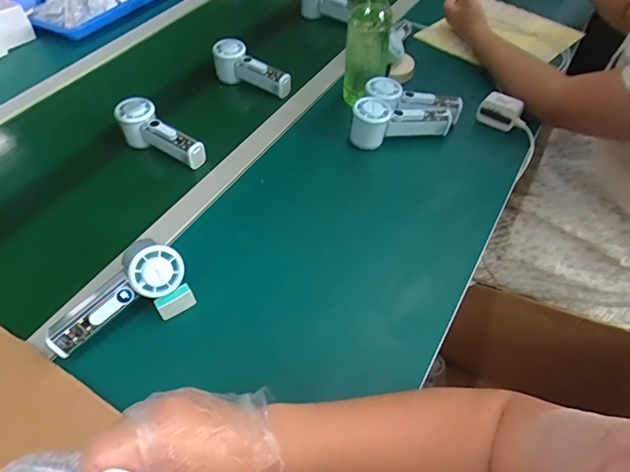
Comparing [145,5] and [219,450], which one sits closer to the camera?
[219,450]

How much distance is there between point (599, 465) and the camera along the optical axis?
263mm

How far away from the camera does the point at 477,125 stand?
2.383 ft

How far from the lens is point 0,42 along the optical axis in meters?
0.877

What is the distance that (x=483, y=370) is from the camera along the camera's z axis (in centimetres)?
107.9

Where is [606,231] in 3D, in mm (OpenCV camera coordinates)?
(513, -7, 777)

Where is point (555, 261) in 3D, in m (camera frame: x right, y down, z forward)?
(0.435, 0.046, 0.797)

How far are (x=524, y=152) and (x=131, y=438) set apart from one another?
670 millimetres

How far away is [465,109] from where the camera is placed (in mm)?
720

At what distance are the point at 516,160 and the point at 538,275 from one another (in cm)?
24.0

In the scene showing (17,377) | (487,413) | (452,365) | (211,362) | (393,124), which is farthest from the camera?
(452,365)

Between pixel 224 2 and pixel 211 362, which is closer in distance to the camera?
pixel 211 362

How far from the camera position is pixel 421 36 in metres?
0.924

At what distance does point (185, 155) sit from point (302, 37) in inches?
23.23

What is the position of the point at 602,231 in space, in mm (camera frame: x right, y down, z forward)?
(506, -8, 778)

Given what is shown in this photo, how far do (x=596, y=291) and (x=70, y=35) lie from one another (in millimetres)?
1140

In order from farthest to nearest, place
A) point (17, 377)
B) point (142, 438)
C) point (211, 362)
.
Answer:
1. point (211, 362)
2. point (17, 377)
3. point (142, 438)

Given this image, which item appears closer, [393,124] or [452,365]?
[393,124]

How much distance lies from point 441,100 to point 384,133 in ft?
0.360

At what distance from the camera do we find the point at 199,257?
849 millimetres

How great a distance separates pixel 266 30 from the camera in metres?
1.127

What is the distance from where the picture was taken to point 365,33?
640 millimetres

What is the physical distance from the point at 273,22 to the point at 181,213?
580 millimetres
